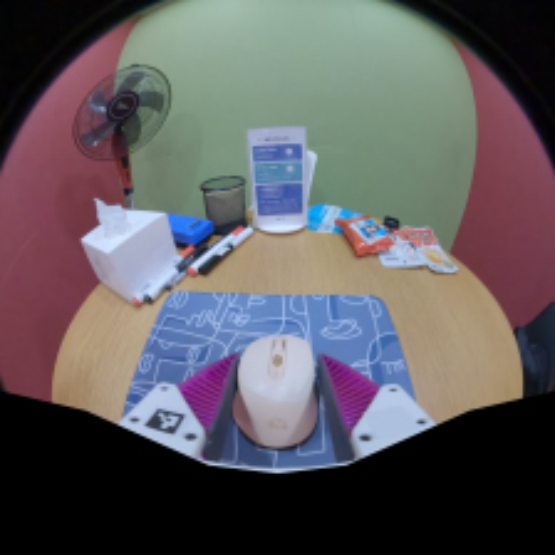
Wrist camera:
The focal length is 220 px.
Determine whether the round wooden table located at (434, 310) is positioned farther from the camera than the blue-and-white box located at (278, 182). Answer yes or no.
No
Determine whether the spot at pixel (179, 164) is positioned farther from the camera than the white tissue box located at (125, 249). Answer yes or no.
Yes
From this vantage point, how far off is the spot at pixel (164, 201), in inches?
The depth is 46.4 inches.
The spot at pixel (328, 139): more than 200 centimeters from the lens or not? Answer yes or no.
No
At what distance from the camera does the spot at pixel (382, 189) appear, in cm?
Depth: 109.2 centimeters.
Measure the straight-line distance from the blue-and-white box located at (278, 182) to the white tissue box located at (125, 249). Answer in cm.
Best guess: 27.6 centimeters.
